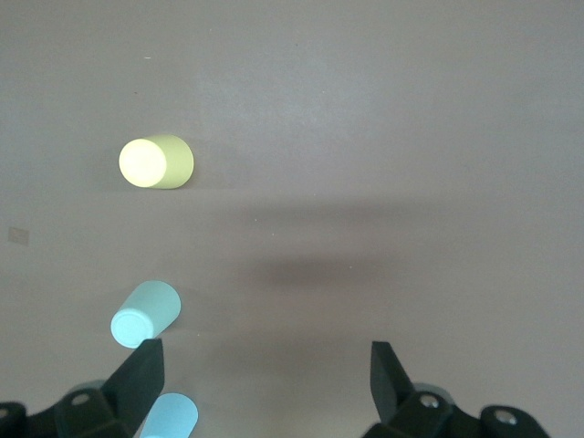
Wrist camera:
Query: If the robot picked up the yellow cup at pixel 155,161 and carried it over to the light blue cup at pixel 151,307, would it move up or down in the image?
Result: Down
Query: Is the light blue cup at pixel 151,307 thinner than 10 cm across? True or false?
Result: True
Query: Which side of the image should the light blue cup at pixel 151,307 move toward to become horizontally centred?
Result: Right
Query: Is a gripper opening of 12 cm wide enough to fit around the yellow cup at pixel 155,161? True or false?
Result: True
